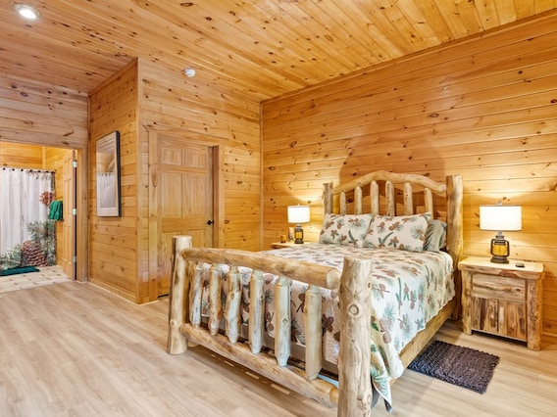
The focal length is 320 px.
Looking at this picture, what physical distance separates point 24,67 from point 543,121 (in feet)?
18.2

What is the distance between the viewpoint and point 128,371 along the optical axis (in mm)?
2166

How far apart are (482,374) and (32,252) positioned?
7.05m

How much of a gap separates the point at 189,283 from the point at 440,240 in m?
2.34

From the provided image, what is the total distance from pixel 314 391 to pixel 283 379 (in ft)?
0.65

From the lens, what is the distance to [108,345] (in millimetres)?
2579

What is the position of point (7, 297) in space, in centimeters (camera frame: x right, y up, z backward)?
(-333, -109, -394)

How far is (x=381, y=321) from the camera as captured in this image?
1.59 metres

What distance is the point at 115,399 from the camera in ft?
6.08

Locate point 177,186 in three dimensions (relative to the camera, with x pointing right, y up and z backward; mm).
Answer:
(-1312, 286, -4127)

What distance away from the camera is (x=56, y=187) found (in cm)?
629

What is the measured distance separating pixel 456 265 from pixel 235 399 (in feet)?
7.68

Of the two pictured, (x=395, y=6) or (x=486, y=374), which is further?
(x=395, y=6)

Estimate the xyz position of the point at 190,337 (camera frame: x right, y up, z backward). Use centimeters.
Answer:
(-63, -93, -230)

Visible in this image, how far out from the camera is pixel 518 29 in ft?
9.42

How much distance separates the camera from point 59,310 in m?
3.42

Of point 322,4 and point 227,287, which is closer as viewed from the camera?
point 227,287

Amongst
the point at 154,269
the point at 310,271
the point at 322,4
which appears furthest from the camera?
the point at 154,269

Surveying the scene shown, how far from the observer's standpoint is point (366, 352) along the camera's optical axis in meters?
1.44

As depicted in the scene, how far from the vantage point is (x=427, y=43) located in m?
3.27

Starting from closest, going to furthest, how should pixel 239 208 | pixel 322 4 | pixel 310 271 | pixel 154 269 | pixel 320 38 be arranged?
pixel 310 271 < pixel 322 4 < pixel 320 38 < pixel 154 269 < pixel 239 208

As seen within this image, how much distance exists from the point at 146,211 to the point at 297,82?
259 centimetres
